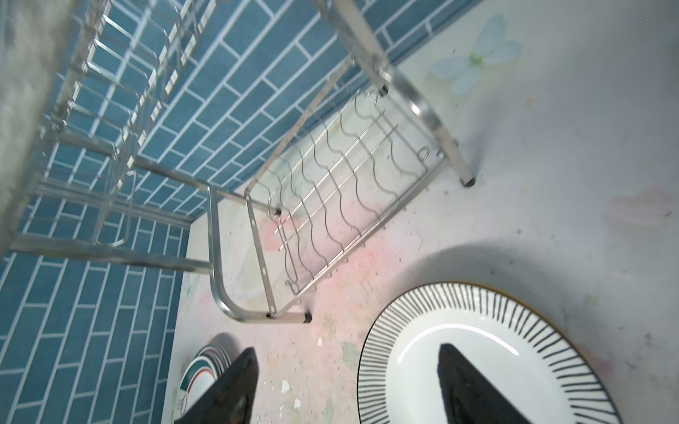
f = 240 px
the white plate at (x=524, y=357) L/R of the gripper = Right.
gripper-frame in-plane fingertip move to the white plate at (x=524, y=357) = Right: 16cm, down: 10cm.
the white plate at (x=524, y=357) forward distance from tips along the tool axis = 7cm.
